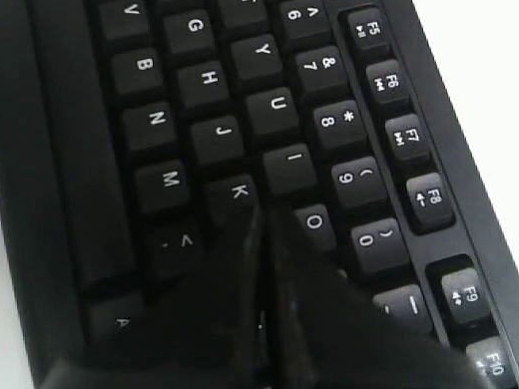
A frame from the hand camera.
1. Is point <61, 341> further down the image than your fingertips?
Yes.
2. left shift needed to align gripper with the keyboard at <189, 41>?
Yes
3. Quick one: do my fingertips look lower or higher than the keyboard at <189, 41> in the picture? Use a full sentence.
In the picture, the fingertips appear lower than the keyboard at <189, 41>.
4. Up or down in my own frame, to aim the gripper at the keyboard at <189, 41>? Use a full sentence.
In the end effector's frame, the vertical direction toward the keyboard at <189, 41> is up.
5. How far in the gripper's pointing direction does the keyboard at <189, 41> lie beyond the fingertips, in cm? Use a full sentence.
To be level with the keyboard at <189, 41>, the gripper must still advance 5.8 cm.
